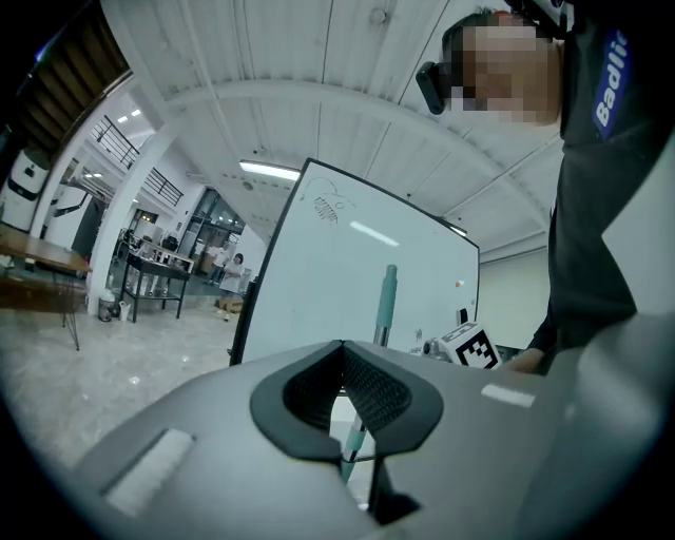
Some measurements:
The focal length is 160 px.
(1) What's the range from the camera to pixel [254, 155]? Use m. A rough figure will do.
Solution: Roughly 2.00 m.
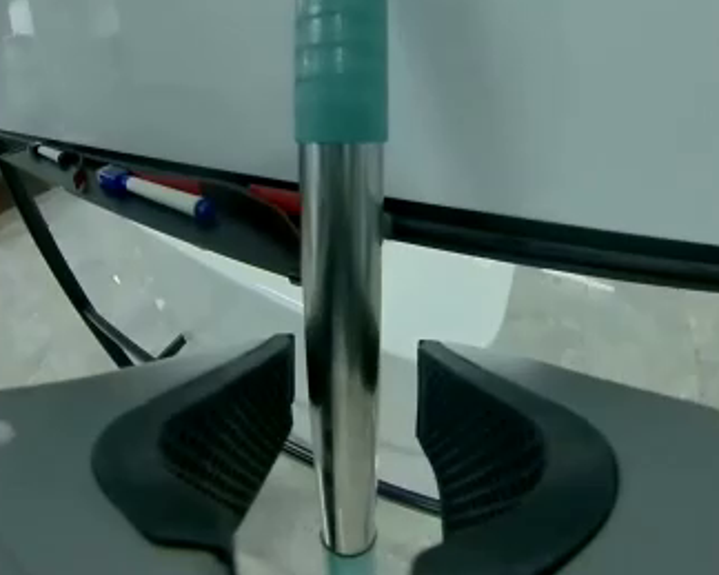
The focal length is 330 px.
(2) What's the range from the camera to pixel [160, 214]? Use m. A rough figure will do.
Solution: Roughly 0.15 m.
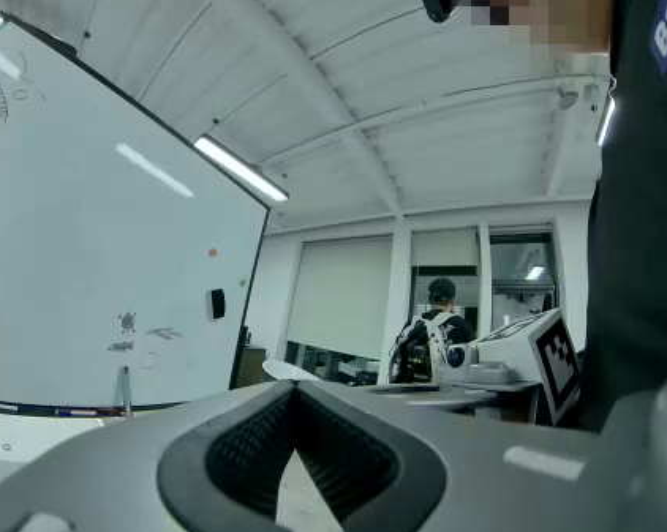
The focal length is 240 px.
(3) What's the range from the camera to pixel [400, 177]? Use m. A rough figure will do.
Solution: Roughly 2.57 m.
